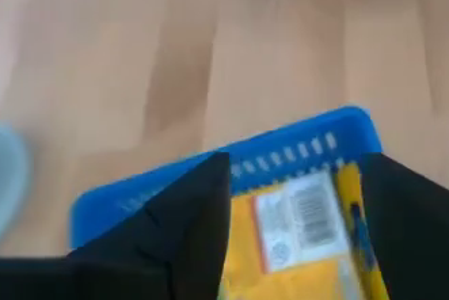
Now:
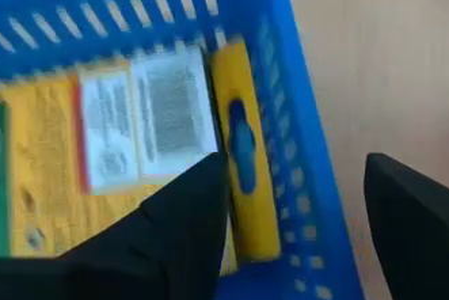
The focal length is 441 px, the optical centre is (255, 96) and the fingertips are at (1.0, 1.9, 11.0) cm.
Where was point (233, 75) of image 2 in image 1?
[351, 186]
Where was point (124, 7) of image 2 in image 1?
[279, 154]
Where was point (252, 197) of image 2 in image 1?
[373, 270]
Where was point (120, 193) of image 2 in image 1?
[286, 272]
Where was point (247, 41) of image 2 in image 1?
[356, 165]
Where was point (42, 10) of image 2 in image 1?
[233, 161]
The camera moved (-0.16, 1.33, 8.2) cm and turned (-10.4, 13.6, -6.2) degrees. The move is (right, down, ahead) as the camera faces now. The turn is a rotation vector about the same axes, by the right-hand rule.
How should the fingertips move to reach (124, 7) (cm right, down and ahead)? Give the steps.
In image 1: (279, 154)
Lens distortion: small
Without the rotation = (279, 154) rotated by (10.4, -13.6, 6.2) degrees = (171, 70)
Shift in y = 70 - 7 = 63 px
Pixels from centre = 70 - 96 = -26 px
Depth = (focal length * move down - pixels from centre * move ahead) / shift = (441 * 1.33 - (-26) * 8.2) / 63 = (586.53 - (-213.2)) / 63 = 799.73 / 63 = 12.7 cm
Right of the camera = (x - centre x) * depth / focal length = (124 - 255) * 12.7 / 441 = -3.8 cm
Down from the camera = (y - centre y) * depth / focal length = (7 - 96) * 12.7 / 441 = -2.6 cm
Offset = (right, down, depth) - fingertips = (-3.8, -2.6, 12.7) - (1.0, 1.9, 11.0) = (-4.8, -4.5, 1.7) cm
Would closing now pinch that exact spot? no
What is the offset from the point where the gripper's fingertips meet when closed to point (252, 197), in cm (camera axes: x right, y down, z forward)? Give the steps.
In image 1: (373, 270)
Lens distortion: small, but the point shifts too little to triangulate reliably
Depth: about 12.8 cm
Right of the camera = (x - centre x) * depth / focal length = (252 - 255) * 12.8 / 441 = -0.1 cm
Down from the camera = (y - centre y) * depth / focal length = (197 - 96) * 12.8 / 441 = 2.9 cm
Offset = (right, down, depth) - fingertips = (-0.1, 2.9, 12.8) - (1.0, 1.9, 11.0) = (-1.1, 1.0, 1.8) cm
Would closing now pinch that exact spot? maybe
